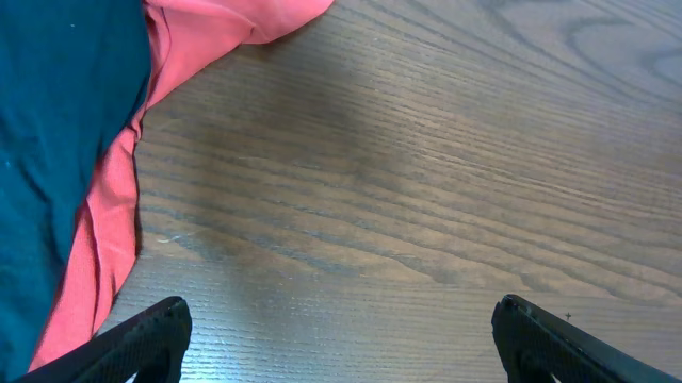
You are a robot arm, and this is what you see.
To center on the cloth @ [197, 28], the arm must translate left.
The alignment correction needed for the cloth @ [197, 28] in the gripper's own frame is 94 mm left and 70 mm up.
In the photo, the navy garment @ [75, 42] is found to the left of the gripper.
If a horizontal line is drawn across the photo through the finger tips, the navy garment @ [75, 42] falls above it.
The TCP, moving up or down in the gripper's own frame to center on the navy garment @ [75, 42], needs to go 64 mm up.
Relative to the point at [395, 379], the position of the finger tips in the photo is higher.
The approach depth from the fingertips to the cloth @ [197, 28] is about 173 mm.
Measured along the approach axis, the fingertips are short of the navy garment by 125 mm.
